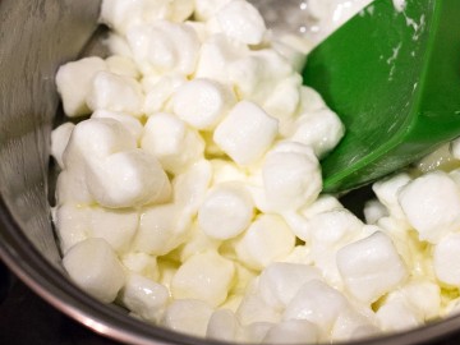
> What distance separates the mini marshmallow at (127, 179) from the camera?
Approximately 35.0cm
> What distance separates the spatula blade at (399, 74) from the camera?
Approximately 37.2cm
> What distance separates pixel (142, 68) from the camera?
Approximately 39.3cm
